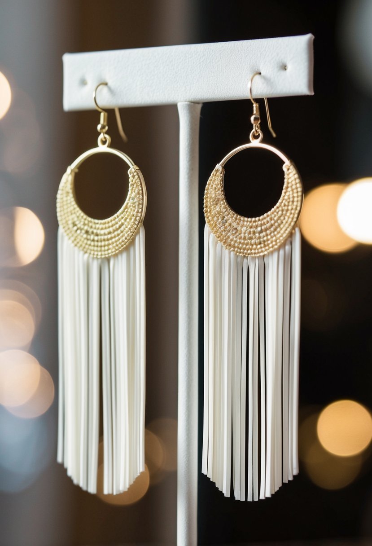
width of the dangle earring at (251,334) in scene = 3 cm
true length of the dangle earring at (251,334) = 13 cm
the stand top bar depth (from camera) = 23 cm
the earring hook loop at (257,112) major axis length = 2 cm
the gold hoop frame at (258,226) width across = 3 cm
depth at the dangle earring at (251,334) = 24 cm
